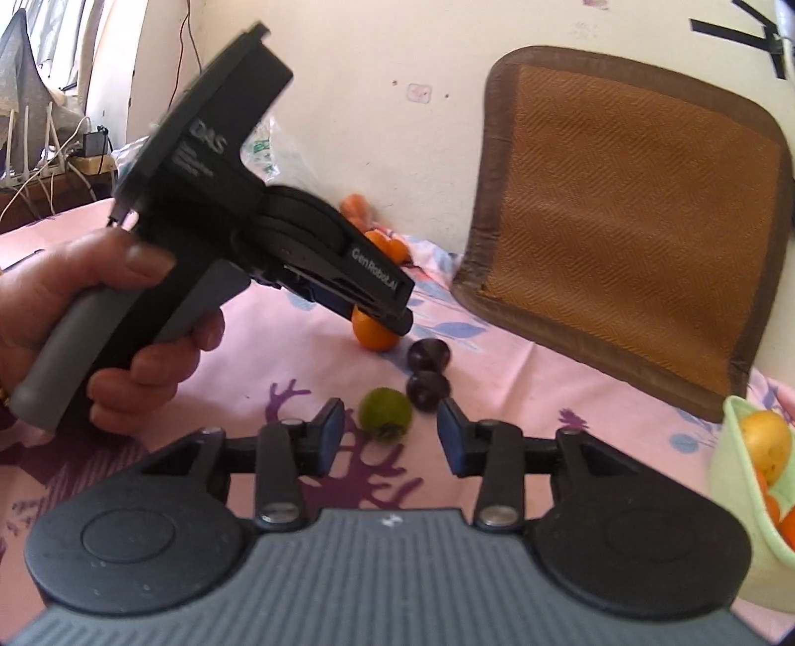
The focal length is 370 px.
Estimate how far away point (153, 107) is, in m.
0.582
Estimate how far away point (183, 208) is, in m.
0.115
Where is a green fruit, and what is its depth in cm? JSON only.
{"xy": [385, 414], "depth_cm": 17.2}
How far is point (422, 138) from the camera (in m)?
0.436
